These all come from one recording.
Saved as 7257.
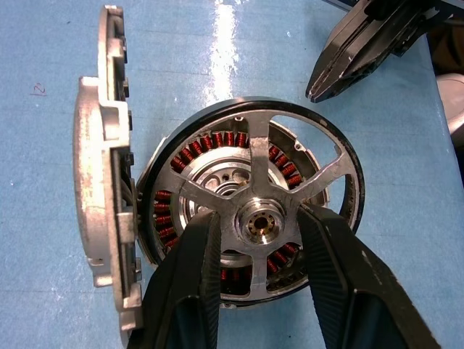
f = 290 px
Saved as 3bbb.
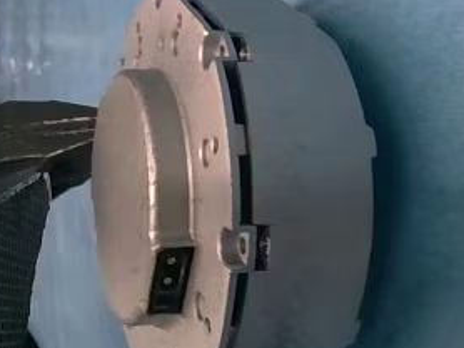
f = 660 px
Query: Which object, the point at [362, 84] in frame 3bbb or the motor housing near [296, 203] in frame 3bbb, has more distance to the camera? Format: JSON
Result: {"result": "point at [362, 84] in frame 3bbb"}
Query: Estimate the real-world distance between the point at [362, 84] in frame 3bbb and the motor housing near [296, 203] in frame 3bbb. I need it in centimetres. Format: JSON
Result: {"result_cm": 4.3}
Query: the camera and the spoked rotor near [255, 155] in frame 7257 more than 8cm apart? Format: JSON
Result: {"result": true}
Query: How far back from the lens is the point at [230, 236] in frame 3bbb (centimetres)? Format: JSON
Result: {"result_cm": 11.5}
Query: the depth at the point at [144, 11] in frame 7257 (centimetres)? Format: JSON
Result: {"result_cm": 21.4}
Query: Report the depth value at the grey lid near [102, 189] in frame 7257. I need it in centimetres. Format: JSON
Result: {"result_cm": 6.4}
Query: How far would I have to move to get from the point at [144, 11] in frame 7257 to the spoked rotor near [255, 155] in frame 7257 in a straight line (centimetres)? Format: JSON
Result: {"result_cm": 18.3}
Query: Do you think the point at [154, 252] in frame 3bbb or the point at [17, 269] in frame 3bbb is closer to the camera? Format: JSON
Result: {"result": "point at [17, 269] in frame 3bbb"}
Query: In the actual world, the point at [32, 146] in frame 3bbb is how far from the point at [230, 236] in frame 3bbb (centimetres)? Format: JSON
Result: {"result_cm": 9.3}
